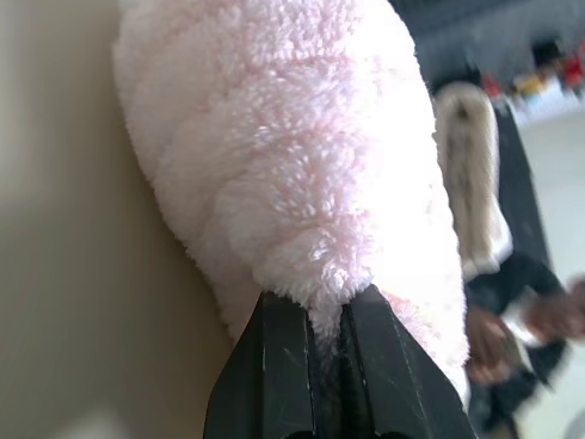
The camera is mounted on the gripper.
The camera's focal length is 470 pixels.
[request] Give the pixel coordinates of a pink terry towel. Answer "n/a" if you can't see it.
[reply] (x=282, y=150)
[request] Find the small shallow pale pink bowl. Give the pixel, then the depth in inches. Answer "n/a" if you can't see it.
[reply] n/a
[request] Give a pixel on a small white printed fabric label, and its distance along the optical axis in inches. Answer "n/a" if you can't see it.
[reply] n/a
